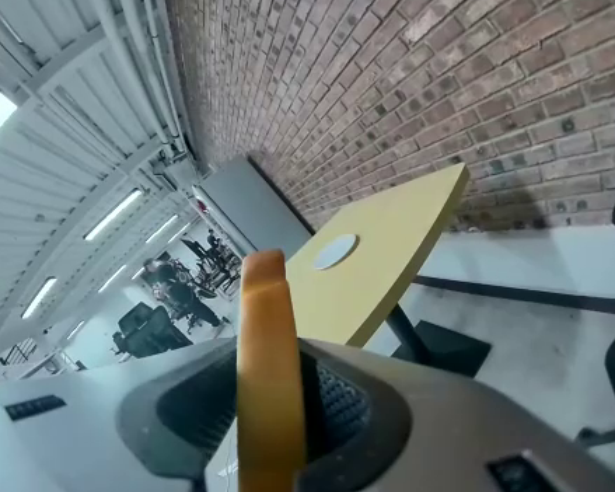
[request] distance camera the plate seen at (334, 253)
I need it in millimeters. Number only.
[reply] 638
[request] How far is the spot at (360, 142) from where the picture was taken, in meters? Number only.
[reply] 0.95
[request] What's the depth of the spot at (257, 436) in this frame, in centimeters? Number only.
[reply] 6
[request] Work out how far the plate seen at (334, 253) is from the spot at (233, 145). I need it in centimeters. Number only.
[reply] 194
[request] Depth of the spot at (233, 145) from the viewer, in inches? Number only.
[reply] 79
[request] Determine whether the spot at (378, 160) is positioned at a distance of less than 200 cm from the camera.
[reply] Yes
